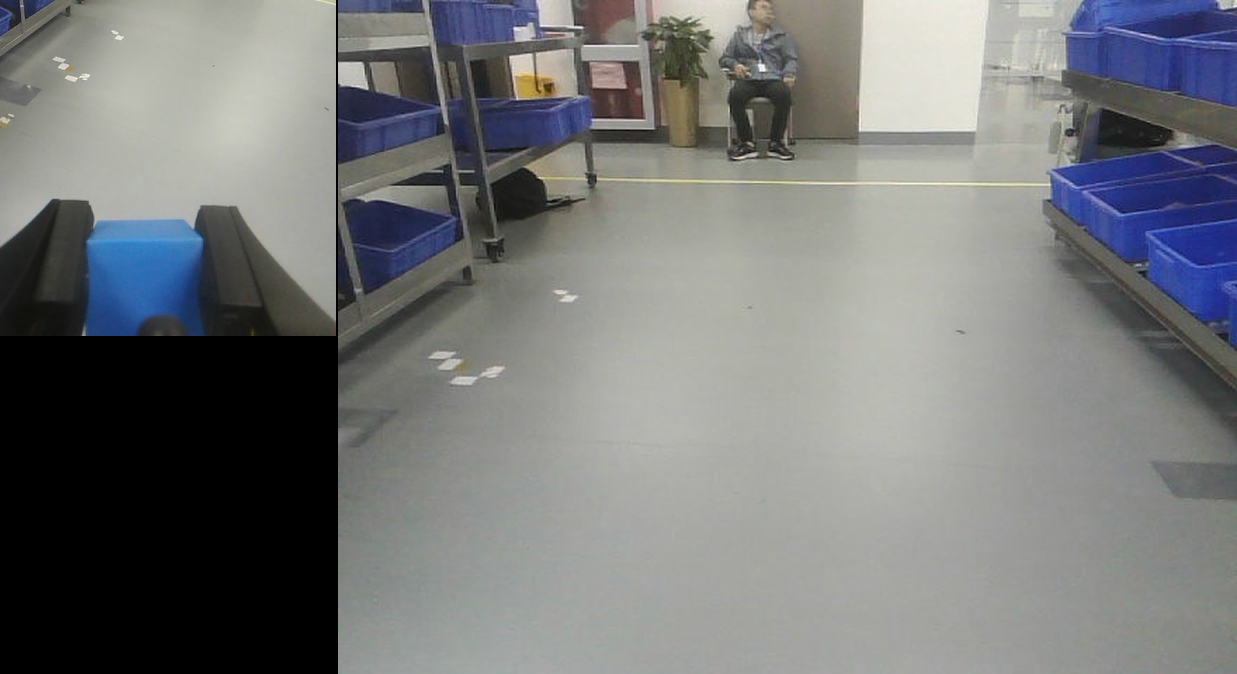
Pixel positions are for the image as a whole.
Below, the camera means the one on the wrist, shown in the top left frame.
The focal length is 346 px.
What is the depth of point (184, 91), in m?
1.960
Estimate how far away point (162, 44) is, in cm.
232.8
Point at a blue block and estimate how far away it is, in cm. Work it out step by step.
Location: (144, 281)
Edges: (145, 220), (145, 319)
Size in pixels = 319 − 220 = 99 px
Actual size ≈ 3.3 cm
Distance from the camera = focal length × actual size / size in pixels = 346 × 3.3 / 99 = 11.5 cm
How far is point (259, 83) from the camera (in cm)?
212.7
